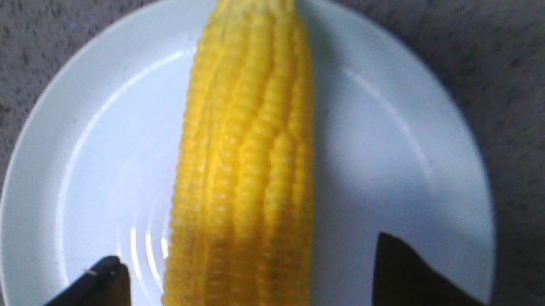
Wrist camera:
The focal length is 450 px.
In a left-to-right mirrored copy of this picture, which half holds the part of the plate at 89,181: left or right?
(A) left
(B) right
B
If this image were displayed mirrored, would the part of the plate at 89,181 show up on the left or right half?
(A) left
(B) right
B
